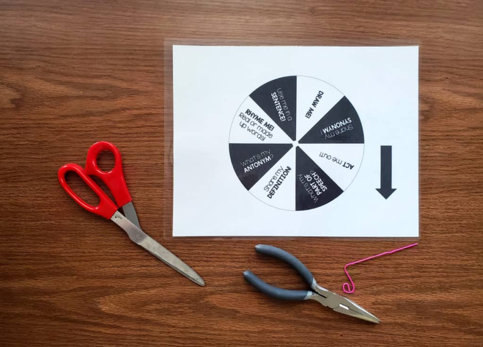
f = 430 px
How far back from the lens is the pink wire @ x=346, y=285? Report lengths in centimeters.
48.5 cm
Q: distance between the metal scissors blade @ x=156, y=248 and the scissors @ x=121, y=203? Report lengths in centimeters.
6.3 cm
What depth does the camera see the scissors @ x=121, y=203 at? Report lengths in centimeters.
47.7 cm
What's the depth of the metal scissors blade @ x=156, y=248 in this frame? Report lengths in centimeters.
47.7 cm
